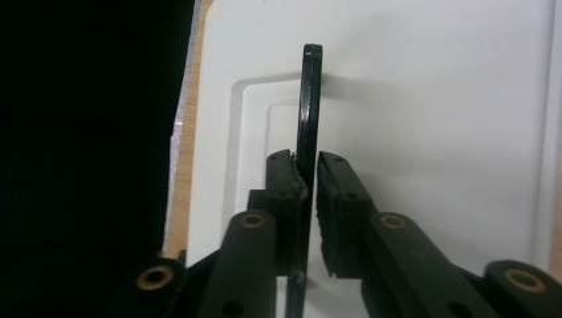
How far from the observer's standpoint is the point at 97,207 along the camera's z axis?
2.737 feet
